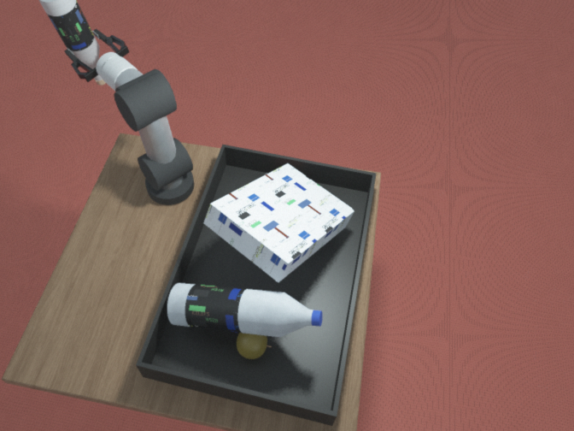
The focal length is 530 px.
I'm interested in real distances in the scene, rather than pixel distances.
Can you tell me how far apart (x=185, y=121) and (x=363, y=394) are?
58.64 inches

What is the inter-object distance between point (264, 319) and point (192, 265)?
298 mm

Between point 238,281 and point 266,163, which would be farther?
point 266,163

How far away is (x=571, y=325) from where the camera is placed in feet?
6.571

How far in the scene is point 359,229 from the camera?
1.309 metres

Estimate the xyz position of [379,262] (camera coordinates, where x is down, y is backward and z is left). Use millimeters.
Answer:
(190, -2122, -370)

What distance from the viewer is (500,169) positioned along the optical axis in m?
2.421

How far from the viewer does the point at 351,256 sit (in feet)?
4.152

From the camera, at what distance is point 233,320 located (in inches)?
40.53

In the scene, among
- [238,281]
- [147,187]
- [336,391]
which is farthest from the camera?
[147,187]

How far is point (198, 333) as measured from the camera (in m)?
1.140

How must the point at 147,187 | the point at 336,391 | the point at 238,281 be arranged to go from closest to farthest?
the point at 336,391 < the point at 238,281 < the point at 147,187

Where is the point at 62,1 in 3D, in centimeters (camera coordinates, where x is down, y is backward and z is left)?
(-48.5, -116.8, 50.8)

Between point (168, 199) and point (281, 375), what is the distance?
51.7cm

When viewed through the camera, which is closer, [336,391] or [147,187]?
[336,391]

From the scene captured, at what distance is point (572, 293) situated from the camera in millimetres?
2078

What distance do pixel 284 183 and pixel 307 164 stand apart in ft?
0.470

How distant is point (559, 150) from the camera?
250.1 centimetres

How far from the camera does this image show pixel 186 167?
127.9 cm

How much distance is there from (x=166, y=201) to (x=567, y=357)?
5.072 ft

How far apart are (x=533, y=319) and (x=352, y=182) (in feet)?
3.619

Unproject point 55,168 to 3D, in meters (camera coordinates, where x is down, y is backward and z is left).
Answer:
(-0.211, -2.333, 1.047)
